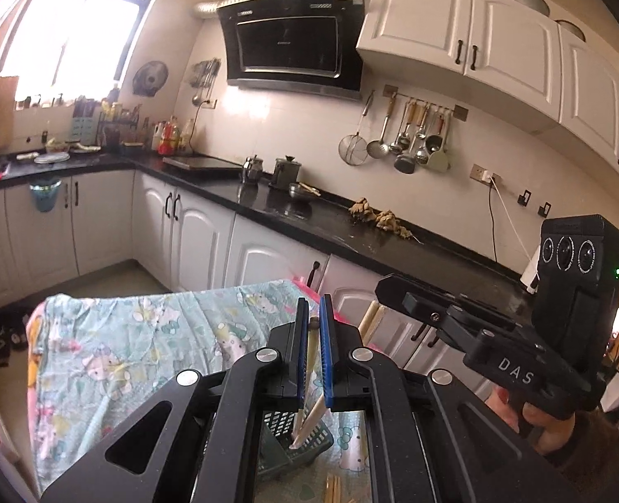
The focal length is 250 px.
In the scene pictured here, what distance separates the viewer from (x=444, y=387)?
0.199ft

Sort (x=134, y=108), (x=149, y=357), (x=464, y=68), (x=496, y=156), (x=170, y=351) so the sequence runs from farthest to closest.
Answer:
(x=134, y=108)
(x=496, y=156)
(x=464, y=68)
(x=170, y=351)
(x=149, y=357)

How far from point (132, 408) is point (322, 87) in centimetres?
145.3

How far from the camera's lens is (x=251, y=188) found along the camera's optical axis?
115.3cm

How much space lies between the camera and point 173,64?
55.84 inches

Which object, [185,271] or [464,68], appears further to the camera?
[185,271]

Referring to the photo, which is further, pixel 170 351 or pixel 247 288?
pixel 247 288

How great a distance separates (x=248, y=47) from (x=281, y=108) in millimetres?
468

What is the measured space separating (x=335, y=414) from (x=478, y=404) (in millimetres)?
457

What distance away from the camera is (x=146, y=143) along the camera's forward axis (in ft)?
4.96

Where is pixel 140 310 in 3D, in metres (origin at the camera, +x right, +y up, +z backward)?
(-0.403, -0.144, -0.498)

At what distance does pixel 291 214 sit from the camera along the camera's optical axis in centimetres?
92.3

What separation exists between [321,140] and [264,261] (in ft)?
2.52

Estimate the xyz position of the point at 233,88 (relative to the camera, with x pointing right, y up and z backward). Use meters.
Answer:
(-0.523, 1.120, -1.437)

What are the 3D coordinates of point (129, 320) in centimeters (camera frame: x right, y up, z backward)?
(-40.9, -15.9, -45.8)

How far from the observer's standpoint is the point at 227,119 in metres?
1.51

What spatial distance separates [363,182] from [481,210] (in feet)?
2.08

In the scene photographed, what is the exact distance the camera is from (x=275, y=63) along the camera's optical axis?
3.734ft

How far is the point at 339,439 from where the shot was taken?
0.36 meters

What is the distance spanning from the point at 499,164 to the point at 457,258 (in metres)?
0.53

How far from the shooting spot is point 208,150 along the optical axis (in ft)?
5.33

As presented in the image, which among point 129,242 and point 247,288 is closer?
point 247,288

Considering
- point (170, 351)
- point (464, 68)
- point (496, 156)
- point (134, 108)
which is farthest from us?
point (134, 108)
